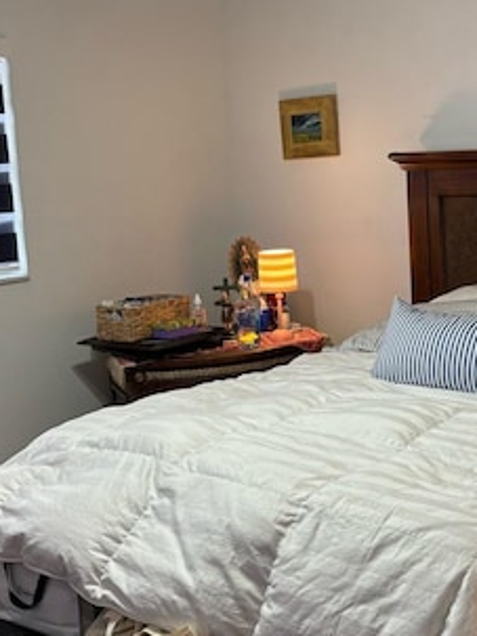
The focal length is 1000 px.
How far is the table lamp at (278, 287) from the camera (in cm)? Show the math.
Edge pixels: (278, 248), (278, 328)
True size ~ 33.4 cm
Size in pixels = 328 - 248 = 80 px
Depth = focal length * true size / size in pixels = 1000 * 33.4 / 80 = 417.5 cm
